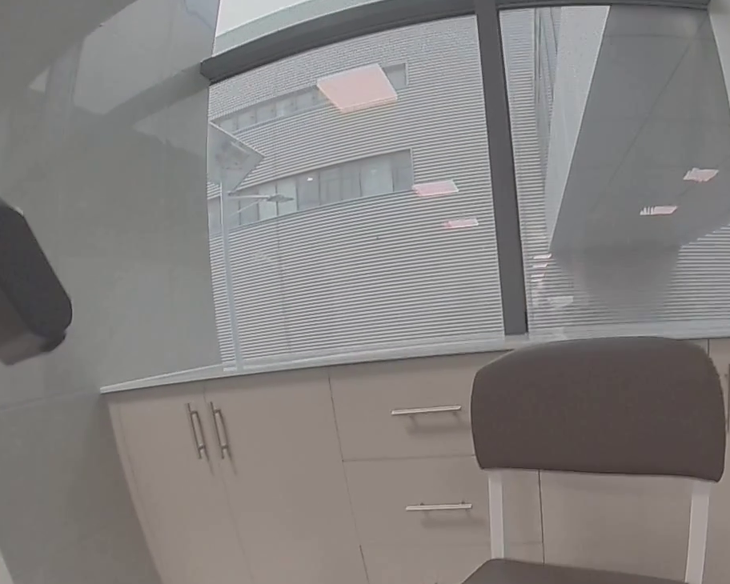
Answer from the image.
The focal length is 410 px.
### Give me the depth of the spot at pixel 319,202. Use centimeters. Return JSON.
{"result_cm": 158.6}

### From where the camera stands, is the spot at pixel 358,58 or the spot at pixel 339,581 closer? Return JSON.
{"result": "spot at pixel 339,581"}

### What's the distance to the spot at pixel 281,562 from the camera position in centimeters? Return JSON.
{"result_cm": 98.4}

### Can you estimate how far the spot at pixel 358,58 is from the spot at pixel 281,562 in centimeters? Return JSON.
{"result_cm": 169.8}

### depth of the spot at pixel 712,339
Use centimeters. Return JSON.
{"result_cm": 62.5}

